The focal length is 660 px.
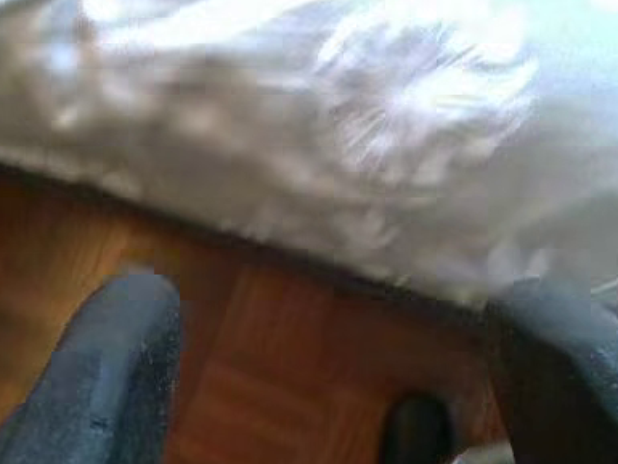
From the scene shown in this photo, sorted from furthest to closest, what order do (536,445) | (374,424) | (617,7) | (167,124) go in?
(374,424), (167,124), (617,7), (536,445)

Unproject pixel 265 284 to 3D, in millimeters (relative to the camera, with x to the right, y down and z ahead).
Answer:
(-47, 57, 699)

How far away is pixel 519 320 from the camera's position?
93 millimetres

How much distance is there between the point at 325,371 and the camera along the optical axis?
0.69 metres

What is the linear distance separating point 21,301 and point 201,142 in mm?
503

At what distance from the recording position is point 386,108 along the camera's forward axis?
0.28 m

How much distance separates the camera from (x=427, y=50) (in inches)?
10.59

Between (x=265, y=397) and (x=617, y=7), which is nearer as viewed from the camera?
(x=617, y=7)

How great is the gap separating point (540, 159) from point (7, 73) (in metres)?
0.24

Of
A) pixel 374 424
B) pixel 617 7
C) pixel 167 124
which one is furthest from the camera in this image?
pixel 374 424

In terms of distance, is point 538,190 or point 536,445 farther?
point 538,190

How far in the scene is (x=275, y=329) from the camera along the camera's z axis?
695mm

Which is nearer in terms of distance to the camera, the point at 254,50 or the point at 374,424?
the point at 254,50

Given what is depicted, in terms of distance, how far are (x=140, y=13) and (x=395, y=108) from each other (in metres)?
0.12

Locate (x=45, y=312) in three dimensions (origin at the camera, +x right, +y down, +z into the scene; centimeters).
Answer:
(-29.2, 8.9, 70.7)

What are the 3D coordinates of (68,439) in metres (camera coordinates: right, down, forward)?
(-0.023, 0.020, 0.060)

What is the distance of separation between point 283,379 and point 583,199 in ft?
1.54

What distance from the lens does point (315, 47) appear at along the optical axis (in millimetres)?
273

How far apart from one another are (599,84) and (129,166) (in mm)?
231

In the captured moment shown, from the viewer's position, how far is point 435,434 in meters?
0.65

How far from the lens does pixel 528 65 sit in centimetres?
26.4

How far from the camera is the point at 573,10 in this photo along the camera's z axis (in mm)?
262

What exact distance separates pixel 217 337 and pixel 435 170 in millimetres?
460
